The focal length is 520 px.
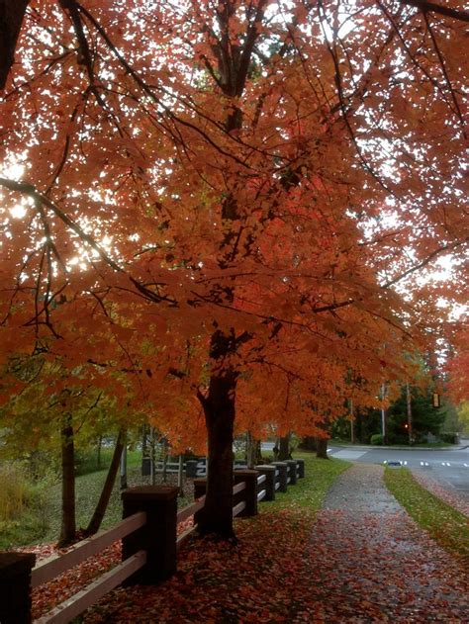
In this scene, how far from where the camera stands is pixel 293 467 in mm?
19234

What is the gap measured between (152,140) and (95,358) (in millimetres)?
2863

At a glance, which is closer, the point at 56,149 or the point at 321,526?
the point at 56,149

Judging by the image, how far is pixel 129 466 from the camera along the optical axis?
29.7 meters

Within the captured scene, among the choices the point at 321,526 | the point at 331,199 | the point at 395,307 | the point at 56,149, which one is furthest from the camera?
the point at 321,526

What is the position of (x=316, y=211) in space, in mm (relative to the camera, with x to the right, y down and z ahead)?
(1045, -1292, 6668)

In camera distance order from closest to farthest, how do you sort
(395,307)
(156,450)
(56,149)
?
(395,307)
(56,149)
(156,450)

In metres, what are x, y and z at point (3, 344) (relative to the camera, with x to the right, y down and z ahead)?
(-1.45, 0.20, 3.27)

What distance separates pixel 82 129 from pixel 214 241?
221cm

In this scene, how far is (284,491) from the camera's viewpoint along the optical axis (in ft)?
54.0

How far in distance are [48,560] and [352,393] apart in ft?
21.8

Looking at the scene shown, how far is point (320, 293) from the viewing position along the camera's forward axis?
20.0 feet

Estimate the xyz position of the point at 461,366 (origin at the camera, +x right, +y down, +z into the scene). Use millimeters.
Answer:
(6898, 1653, 15820)

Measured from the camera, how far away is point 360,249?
7.73m

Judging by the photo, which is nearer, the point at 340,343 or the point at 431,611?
the point at 340,343

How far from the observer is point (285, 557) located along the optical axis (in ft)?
24.3

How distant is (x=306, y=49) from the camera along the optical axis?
5.66 meters

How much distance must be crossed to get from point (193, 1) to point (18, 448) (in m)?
7.75

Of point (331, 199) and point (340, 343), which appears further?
point (331, 199)

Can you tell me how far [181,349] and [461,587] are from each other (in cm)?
445

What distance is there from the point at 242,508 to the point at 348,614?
5202 mm

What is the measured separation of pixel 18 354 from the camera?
477cm

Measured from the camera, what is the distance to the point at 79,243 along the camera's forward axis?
5066 mm
